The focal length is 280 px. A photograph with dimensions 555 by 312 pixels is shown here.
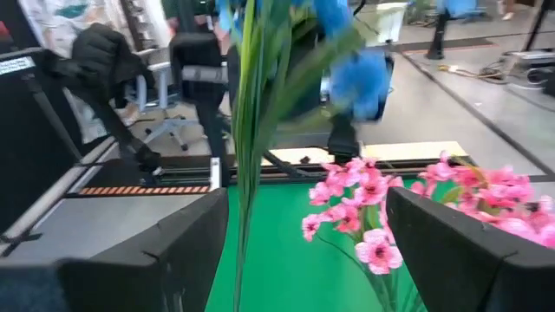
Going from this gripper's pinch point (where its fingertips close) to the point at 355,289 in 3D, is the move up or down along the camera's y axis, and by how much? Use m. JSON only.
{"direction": "down", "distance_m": 0.262}

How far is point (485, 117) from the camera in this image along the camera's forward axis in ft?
8.704

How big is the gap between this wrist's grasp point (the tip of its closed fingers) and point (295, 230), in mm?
644

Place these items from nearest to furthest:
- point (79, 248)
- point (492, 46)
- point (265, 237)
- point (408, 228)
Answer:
1. point (408, 228)
2. point (265, 237)
3. point (79, 248)
4. point (492, 46)

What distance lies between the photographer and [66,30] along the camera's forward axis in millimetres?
2232

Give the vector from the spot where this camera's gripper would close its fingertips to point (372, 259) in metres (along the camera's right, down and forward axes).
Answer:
(0.070, 0.068, 0.122)

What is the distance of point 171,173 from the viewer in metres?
0.943

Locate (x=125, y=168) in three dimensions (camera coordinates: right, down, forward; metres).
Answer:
(-1.425, 0.132, 2.650)

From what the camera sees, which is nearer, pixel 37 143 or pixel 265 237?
pixel 265 237

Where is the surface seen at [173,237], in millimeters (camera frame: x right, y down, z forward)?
(-25, 20, 67)

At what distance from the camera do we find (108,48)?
209.8 cm

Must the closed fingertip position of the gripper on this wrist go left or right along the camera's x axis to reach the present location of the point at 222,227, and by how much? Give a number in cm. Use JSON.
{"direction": "left", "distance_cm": 2.9}

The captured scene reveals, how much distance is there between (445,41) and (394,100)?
6.921 feet

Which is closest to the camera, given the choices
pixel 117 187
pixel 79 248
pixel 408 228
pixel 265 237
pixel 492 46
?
pixel 408 228

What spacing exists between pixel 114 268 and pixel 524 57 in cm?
445.2

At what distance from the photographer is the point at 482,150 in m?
2.239

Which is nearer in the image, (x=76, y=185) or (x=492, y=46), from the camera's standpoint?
(x=76, y=185)

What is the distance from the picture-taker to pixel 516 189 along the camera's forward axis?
250mm

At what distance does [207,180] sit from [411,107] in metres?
2.696

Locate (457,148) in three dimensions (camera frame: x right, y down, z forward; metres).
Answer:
(0.585, -0.019, 0.897)

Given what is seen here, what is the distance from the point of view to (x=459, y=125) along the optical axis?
2.576 meters

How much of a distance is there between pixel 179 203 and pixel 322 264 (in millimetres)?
1731

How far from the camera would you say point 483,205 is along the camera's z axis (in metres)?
0.264

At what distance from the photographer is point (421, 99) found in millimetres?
3078

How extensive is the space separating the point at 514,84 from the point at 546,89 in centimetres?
32.1

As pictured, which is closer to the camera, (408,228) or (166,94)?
(408,228)

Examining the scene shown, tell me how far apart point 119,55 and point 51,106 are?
76.9 centimetres
